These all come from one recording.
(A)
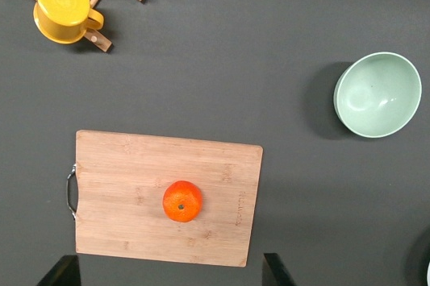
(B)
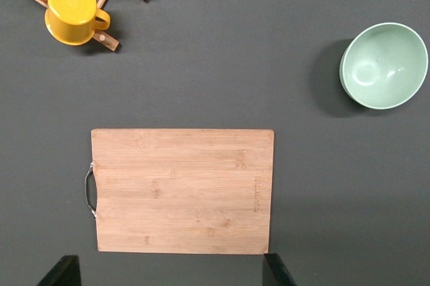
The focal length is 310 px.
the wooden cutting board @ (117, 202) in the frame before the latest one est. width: 0.33 m
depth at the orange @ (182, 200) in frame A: 0.52 m
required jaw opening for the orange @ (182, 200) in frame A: 0.07 m
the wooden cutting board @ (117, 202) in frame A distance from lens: 0.58 m
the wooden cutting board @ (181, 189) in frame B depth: 0.58 m
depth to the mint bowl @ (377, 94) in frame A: 0.54 m
